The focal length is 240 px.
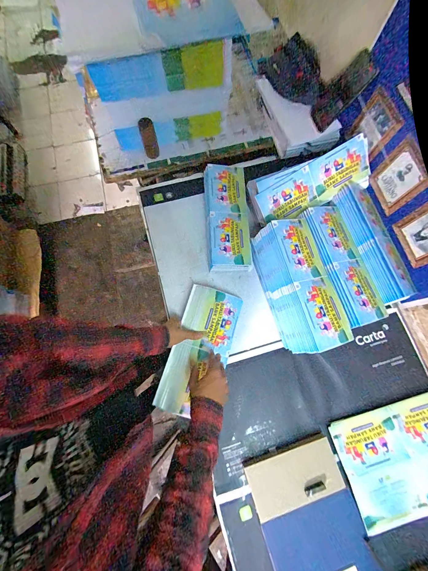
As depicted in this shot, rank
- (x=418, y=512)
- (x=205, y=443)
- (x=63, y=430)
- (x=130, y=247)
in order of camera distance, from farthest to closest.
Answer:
(x=130, y=247), (x=418, y=512), (x=205, y=443), (x=63, y=430)

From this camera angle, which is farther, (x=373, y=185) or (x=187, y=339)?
(x=373, y=185)

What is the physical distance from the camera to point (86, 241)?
1680 millimetres

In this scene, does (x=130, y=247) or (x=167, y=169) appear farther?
(x=130, y=247)

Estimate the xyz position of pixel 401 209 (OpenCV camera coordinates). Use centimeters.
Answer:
(46.9, -19.1, 60.9)

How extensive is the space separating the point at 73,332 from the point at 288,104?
881 millimetres

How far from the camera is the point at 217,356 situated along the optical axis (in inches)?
23.60

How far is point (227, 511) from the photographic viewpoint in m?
0.552

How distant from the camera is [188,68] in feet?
1.935

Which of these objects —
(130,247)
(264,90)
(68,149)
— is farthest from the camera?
(68,149)

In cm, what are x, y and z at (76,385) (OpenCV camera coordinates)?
(-21.4, 15.7, 38.0)

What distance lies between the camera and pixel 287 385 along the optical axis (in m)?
0.630

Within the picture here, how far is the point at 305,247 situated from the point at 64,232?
5.523 feet

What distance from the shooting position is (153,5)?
1.953ft

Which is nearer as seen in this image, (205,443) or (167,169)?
(205,443)

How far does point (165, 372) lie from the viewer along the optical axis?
589mm

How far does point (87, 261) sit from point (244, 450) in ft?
4.812

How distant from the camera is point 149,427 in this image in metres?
0.531

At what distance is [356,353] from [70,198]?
1.902 m

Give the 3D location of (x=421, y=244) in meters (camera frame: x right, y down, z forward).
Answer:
(0.497, -0.099, 0.582)

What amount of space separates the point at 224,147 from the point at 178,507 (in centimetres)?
87.1

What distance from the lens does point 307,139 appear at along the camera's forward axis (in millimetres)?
715

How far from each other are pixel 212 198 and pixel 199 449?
23.26 inches
